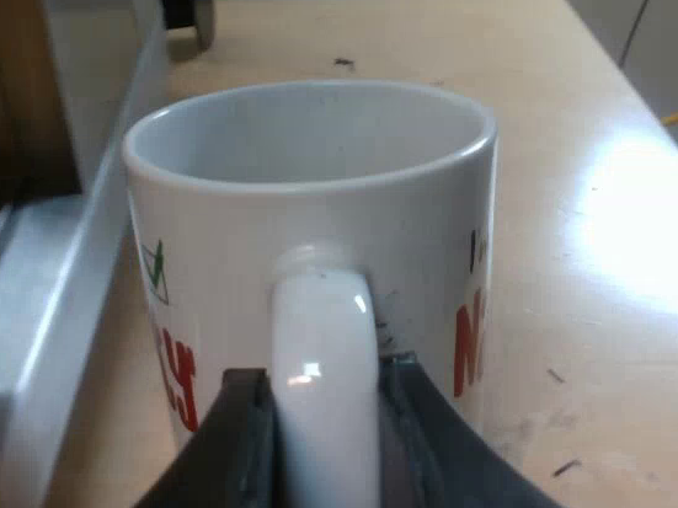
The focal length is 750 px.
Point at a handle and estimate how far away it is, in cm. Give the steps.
Location: (324, 373)
Endpoints: (276, 400), (377, 398)
Size in the image = sqrt((377 - 276)^2 + (400 - 398)^2) = 101 px
Actual size ≈ 1.4 cm
Depth = focal length * actual size / size in the image = 750 * 1.4 / 101 = 10.4 cm
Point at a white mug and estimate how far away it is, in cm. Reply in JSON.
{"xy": [313, 215], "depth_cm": 12.8}
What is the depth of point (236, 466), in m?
0.082
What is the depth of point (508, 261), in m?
0.309
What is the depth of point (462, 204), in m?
0.142
